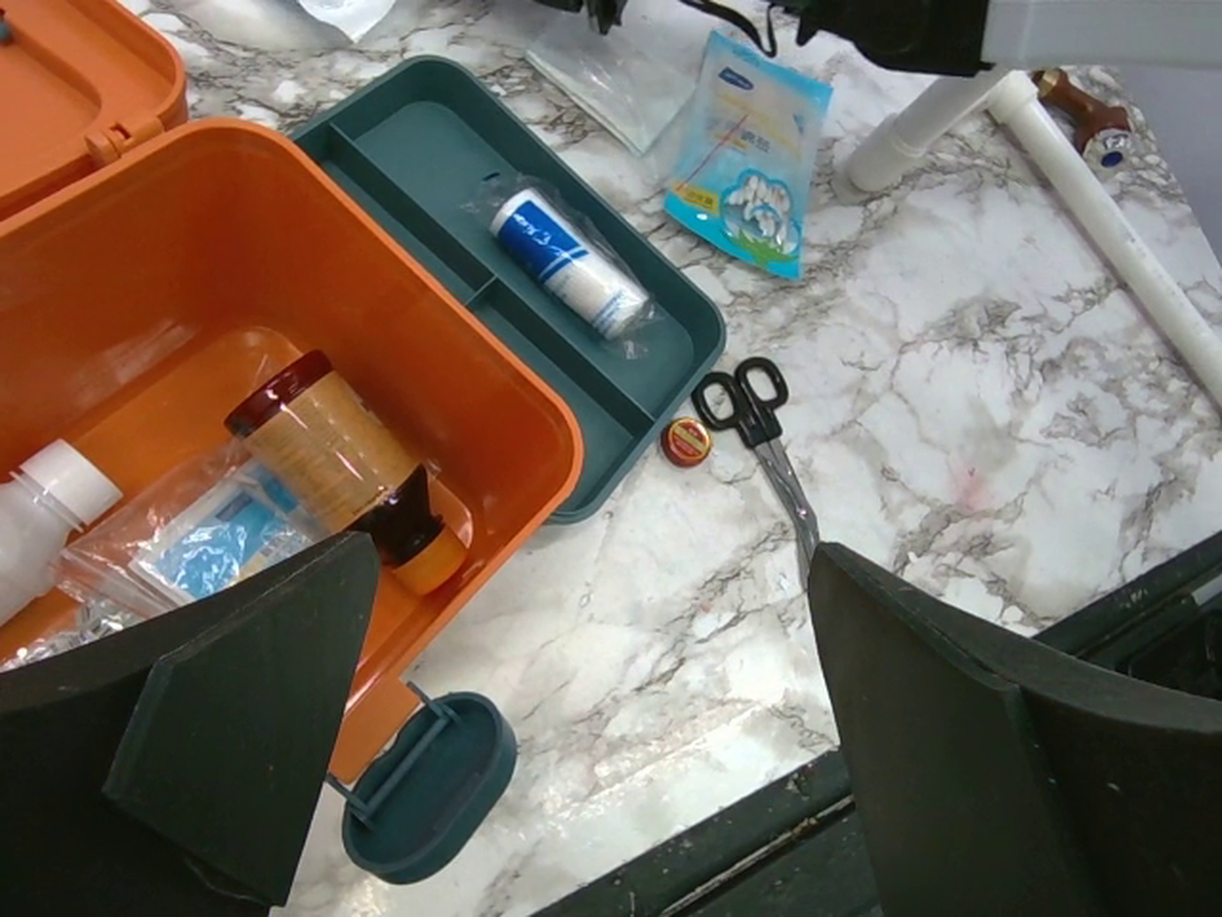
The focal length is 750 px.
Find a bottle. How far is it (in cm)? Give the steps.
Location: (302, 425)
Endpoints: (267, 382), (444, 580)
Span in pixels = sqrt((444 - 267)**2 + (580 - 382)**2) = 266 px
Physical span ~ 9.9 cm
Distance = focal length * physical span / span in pixels = 750 * 9.9 / 266 = 27.9 cm
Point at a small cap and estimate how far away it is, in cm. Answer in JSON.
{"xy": [58, 469], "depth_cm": 25.3}
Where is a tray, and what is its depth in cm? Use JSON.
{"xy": [413, 144], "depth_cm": 38.6}
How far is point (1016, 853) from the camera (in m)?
0.071
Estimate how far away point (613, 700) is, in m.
0.347
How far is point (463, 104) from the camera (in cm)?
39.3
